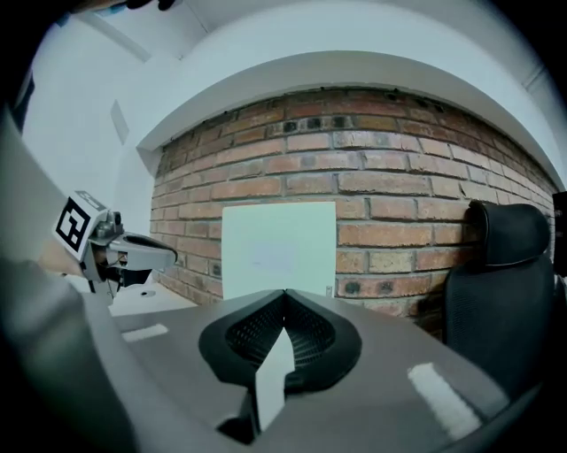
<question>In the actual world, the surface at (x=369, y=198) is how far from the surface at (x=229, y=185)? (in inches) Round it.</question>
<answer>15 in</answer>
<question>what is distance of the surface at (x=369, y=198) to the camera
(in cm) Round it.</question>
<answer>27 cm</answer>
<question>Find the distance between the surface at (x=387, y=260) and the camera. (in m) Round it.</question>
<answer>0.25 m</answer>
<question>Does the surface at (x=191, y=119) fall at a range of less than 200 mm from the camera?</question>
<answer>nope</answer>
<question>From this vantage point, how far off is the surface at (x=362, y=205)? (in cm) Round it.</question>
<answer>27 cm</answer>
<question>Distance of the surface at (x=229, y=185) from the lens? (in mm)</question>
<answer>368 mm</answer>
